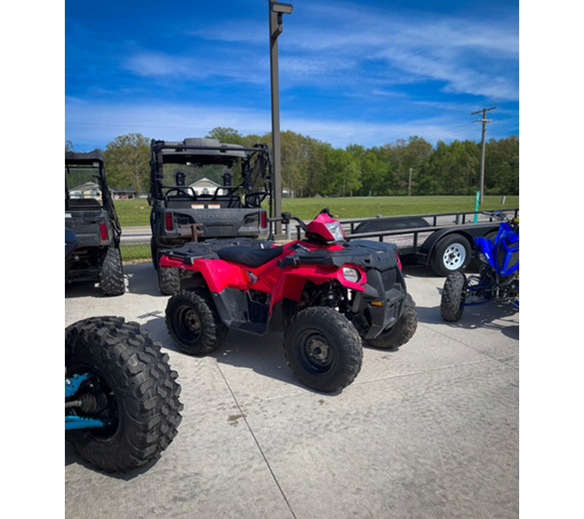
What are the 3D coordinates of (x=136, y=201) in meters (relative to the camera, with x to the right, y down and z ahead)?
(-18.74, -7.00, 51.34)

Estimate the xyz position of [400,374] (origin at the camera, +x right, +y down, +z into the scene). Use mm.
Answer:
(897, 956, 3533)

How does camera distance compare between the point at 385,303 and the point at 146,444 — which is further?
the point at 385,303

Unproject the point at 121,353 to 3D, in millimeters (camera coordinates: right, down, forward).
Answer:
(-835, 463, 2088)

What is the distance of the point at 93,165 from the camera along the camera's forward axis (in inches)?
282

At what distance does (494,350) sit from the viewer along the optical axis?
404cm

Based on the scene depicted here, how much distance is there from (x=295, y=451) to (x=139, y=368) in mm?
1050

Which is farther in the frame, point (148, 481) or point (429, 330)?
point (429, 330)

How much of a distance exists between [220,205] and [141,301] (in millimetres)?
2461

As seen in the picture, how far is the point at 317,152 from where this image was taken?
7994cm

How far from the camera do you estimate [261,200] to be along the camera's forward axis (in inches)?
306

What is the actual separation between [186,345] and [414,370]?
6.85 feet

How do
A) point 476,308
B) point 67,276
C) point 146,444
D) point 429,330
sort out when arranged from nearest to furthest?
point 146,444
point 429,330
point 476,308
point 67,276

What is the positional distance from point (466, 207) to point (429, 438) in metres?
40.1

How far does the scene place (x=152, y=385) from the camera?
2.13 metres

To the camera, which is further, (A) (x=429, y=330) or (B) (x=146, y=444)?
(A) (x=429, y=330)

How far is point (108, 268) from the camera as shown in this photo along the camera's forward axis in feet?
20.8

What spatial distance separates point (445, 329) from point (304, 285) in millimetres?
2023

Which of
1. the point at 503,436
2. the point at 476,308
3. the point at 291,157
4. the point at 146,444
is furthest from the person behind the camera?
the point at 291,157

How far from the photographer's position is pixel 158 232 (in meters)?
6.71

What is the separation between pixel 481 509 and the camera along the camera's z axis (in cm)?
204

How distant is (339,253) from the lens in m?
3.24

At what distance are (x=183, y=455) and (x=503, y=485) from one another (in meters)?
1.74
